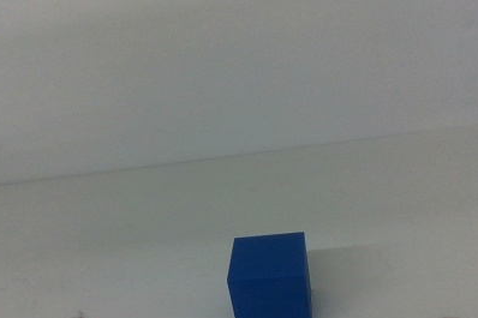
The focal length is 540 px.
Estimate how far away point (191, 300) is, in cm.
41.7
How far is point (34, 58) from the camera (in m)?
0.608
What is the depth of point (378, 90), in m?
0.603
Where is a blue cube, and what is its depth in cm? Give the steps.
Pixel: (269, 285)
Edge pixels: (229, 290), (309, 282)
Size in the image = sqrt((309 - 229)^2 + (290 - 282)^2) = 80 px
Actual size: about 5.0 cm
Depth = focal length * actual size / size in the image = 540 * 5.0 / 80 = 33.8 cm
